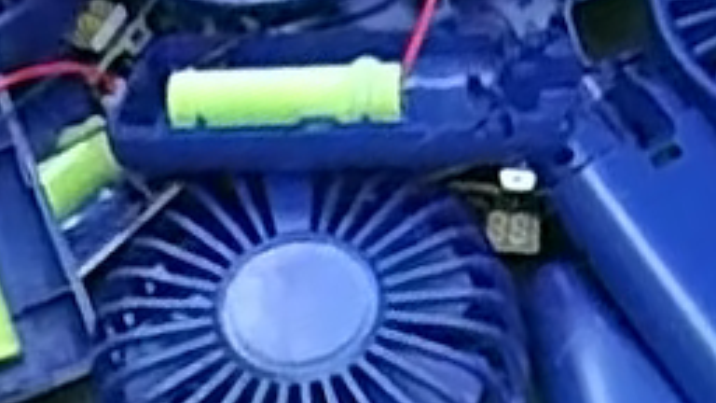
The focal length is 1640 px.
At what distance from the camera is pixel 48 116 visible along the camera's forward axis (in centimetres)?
38.5

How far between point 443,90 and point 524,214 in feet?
0.108

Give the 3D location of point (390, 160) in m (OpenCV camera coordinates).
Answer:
(0.006, -0.008, 0.329)

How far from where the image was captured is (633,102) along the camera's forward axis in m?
0.360

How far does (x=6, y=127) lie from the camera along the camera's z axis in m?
0.352

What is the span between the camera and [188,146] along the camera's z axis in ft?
1.074

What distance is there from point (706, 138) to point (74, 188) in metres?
0.145

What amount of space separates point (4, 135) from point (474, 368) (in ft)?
0.372

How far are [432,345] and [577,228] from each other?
4.0 cm

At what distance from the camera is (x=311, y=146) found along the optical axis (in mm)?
326

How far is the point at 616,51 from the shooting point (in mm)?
387

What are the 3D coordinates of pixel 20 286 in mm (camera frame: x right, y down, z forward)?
(-72, 18, 358)

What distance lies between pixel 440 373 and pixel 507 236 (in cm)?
4.9

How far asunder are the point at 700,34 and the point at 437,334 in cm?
9.4

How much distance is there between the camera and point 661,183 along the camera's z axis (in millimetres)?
330

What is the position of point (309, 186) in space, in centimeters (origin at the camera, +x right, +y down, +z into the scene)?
(-1.0, -0.3, 33.4)

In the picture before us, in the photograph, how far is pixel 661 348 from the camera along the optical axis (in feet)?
1.062

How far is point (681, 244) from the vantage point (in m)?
0.326
